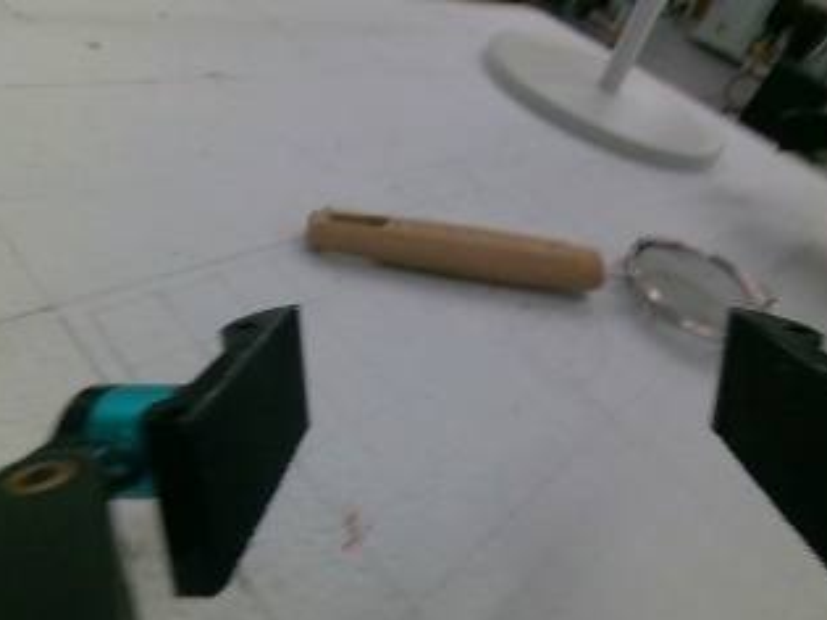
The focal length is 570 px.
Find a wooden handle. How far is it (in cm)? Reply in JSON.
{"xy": [431, 245], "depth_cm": 22.0}
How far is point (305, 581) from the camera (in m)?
0.129
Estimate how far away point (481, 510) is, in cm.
15.8
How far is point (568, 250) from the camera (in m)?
0.237
